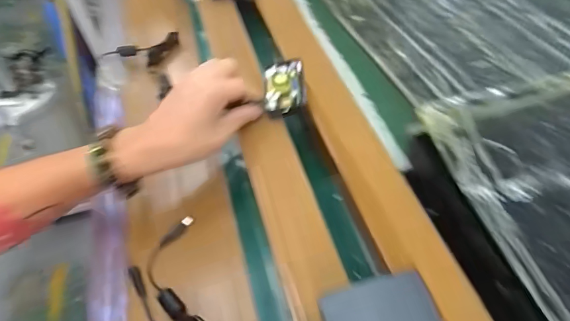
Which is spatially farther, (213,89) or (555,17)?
(555,17)

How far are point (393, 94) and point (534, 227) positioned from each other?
0.840 ft

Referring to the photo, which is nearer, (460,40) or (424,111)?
(424,111)

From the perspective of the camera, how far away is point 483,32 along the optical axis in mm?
554

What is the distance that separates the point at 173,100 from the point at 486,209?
265mm

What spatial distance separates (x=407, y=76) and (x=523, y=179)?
0.248 m

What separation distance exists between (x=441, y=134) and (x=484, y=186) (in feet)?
0.183

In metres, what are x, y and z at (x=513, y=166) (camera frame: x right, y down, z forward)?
(0.182, 0.004, 0.310)

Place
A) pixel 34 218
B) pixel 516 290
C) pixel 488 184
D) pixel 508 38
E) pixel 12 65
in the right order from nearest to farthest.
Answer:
1. pixel 516 290
2. pixel 488 184
3. pixel 34 218
4. pixel 508 38
5. pixel 12 65

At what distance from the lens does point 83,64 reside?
829mm

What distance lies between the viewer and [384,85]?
506mm

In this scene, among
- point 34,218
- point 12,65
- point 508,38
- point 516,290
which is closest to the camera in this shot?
point 516,290

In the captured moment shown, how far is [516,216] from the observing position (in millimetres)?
283

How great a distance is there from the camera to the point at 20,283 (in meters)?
1.094

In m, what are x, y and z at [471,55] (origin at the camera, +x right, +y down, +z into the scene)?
(0.257, -0.145, 0.527)

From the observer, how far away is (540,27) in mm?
551

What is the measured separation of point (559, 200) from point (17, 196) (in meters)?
0.432

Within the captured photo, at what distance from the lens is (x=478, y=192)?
29.4 cm

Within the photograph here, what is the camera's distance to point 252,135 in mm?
384

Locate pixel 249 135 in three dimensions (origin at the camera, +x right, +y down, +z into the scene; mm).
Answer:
(-37, -26, 384)

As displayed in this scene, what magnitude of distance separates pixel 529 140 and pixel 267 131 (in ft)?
0.754

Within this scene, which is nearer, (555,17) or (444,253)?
(444,253)

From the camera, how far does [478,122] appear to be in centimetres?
33.7
